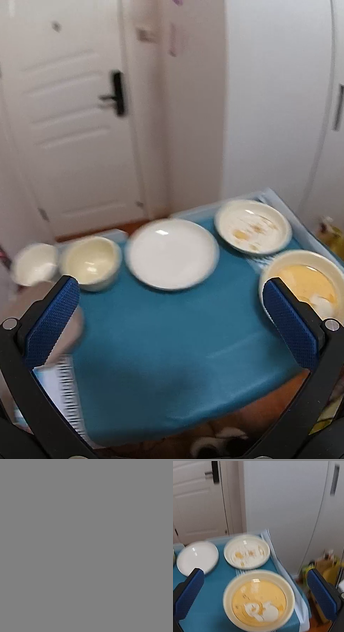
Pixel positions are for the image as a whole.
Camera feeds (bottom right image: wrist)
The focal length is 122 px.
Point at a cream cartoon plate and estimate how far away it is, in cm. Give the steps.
Location: (247, 552)
Endpoints: (224, 555), (269, 548)
Span in pixels = √((269 - 224)² + (555 - 548)²) = 46 px
Physical span ≈ 20.0 cm
Distance from the camera = focal length × physical span / span in pixels = 122 × 20.0 / 46 = 53.0 cm
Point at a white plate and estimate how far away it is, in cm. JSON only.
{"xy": [197, 558], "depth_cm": 50.6}
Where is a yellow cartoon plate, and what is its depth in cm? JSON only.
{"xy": [259, 601], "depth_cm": 35.9}
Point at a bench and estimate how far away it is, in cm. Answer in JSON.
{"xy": [207, 618], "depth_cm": 30.3}
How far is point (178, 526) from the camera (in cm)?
148.6
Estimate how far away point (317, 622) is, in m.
0.836
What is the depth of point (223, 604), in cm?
35.0
